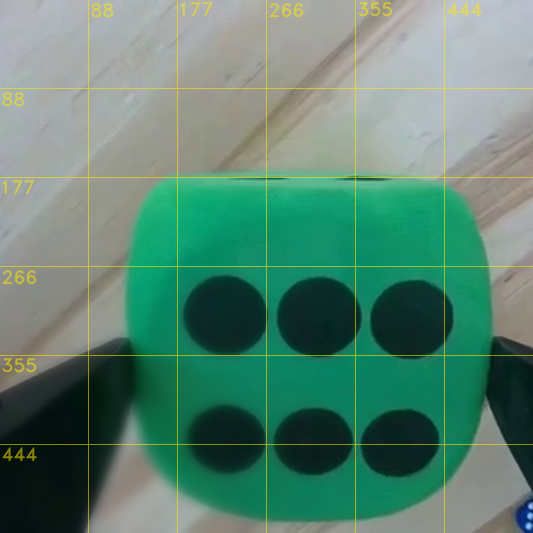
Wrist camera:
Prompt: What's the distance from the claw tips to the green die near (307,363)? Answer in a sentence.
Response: Distance is 1.2 centimeters.

